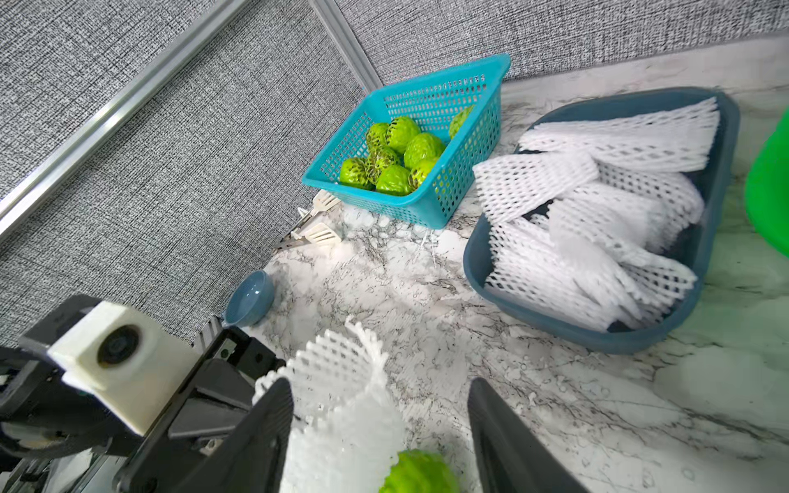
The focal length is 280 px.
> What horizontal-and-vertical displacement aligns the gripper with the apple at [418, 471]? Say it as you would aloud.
right by three centimetres, down by sixteen centimetres
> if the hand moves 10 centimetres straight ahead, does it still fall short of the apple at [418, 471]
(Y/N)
N
